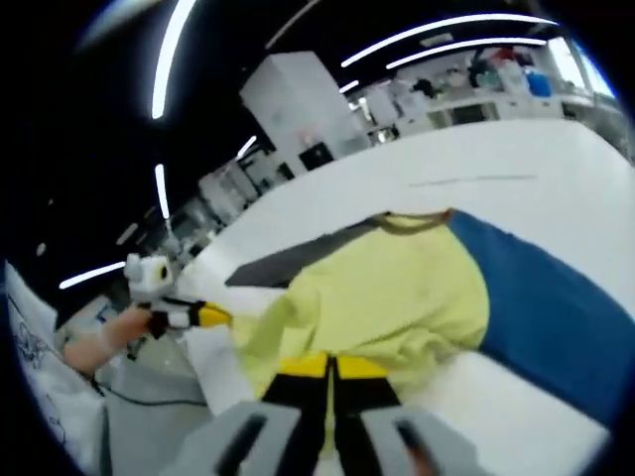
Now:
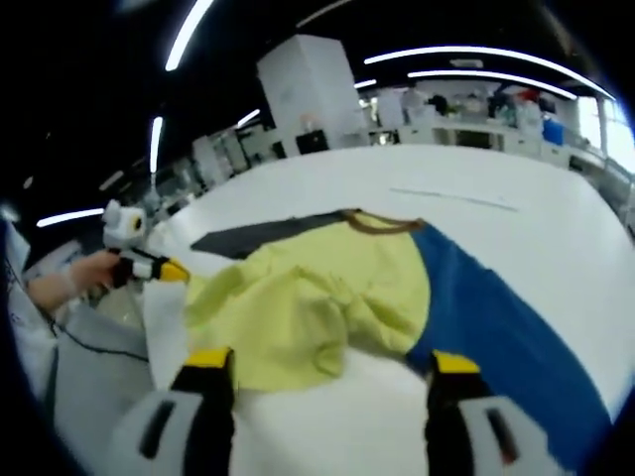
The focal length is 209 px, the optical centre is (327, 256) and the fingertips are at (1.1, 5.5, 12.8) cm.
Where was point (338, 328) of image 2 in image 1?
[407, 336]
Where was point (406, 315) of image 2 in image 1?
[468, 307]
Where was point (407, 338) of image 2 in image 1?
[476, 329]
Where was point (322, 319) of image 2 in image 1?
[389, 331]
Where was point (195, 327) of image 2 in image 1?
[254, 367]
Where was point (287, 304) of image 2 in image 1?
[347, 325]
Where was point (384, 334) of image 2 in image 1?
[453, 330]
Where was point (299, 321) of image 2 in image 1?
[366, 338]
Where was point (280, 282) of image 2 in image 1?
[332, 303]
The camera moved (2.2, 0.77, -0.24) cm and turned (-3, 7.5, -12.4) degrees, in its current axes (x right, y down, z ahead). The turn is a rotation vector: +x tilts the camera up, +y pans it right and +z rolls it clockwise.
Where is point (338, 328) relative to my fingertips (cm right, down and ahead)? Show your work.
In image 1: (407, 336)
Lens distortion: too large to triangulate
Depth by eye ≈ 16.3 cm
Right of the camera ≈ 0.9 cm
Down from the camera ≈ 5.9 cm
From the fingertips = (right, down, depth) − fingertips = (0.9, 5.9, 16.3) − (1.1, 5.5, 12.8) = (-0.2, 0.4, 3.5) cm
Would the fingertips close on that exact spot? no
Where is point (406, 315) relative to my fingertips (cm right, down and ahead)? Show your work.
In image 1: (468, 307)
Lens distortion: too large to triangulate
Depth by eye ≈ 17.1 cm
Right of the camera ≈ 7.0 cm
Down from the camera ≈ 5.3 cm
From the fingertips = (right, down, depth) − fingertips = (7.0, 5.3, 17.1) − (1.1, 5.5, 12.8) = (5.9, -0.2, 4.3) cm
Would the fingertips close on that exact spot? no
